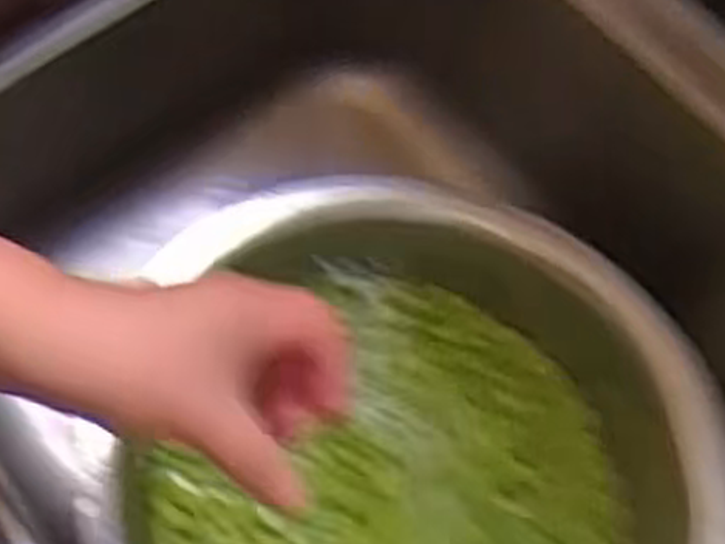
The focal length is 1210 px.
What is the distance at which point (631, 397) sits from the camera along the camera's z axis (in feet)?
2.227

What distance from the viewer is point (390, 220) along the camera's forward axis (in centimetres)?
67.2

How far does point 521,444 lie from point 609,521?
0.055 meters

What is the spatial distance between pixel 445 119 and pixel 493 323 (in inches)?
5.46

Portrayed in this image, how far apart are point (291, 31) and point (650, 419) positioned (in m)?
0.298

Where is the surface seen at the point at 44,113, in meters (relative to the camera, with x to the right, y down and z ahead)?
(-0.209, -0.103, 0.773)

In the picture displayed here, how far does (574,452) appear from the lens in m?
0.657

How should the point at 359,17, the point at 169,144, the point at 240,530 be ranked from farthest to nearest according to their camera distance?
the point at 169,144
the point at 359,17
the point at 240,530

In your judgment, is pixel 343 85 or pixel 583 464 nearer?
pixel 583 464

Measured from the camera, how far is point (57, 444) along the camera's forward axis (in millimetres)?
661

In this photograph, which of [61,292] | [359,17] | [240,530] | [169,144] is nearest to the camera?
[61,292]

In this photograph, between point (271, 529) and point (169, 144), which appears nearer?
point (271, 529)

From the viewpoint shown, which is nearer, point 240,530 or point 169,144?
point 240,530

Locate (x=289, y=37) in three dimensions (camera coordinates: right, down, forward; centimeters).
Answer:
(-4.4, -14.4, 73.8)

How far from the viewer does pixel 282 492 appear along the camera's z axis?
457mm

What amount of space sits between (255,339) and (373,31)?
0.323 meters

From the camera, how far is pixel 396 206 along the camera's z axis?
2.188 feet

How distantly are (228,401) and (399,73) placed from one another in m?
0.348

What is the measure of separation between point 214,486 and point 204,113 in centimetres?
26.2

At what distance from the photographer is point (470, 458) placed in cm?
65.0

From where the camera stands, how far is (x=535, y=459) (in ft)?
2.142

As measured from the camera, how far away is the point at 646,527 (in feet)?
2.143

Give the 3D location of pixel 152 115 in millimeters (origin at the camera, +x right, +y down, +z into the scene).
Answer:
(-138, -103, 785)
